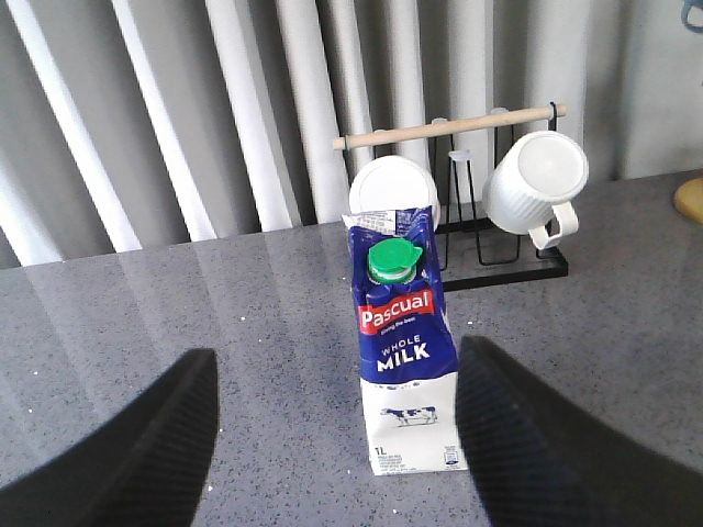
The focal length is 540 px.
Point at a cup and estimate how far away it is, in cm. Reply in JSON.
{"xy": [531, 189], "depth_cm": 51.5}
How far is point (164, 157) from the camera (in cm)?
73.1
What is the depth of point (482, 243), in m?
0.674
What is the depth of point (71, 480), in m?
0.070
